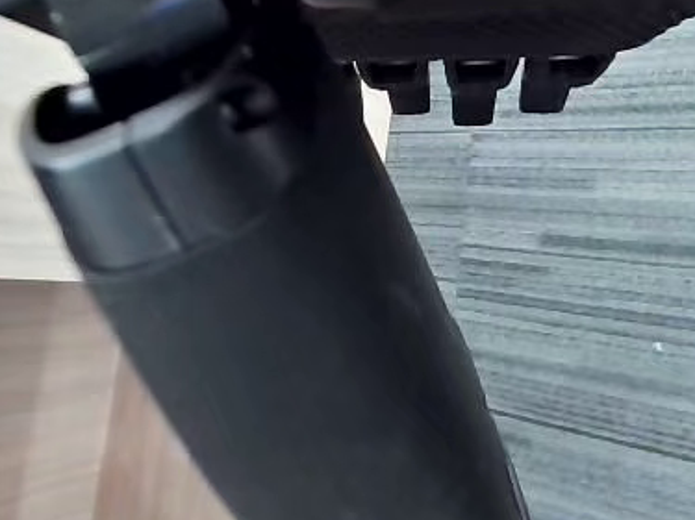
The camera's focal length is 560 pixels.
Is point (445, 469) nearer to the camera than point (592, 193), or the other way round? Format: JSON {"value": "point (445, 469)"}
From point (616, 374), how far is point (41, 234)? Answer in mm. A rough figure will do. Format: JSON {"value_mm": 518}
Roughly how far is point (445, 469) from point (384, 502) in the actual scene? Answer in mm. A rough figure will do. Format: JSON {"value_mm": 9}
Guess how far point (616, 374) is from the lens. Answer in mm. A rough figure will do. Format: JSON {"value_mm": 564}
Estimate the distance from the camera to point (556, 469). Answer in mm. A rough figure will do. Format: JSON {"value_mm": 595}
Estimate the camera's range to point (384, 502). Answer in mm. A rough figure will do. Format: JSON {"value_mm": 71}
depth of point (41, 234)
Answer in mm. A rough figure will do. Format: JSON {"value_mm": 340}
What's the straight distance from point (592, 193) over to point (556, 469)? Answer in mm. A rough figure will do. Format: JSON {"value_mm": 291}
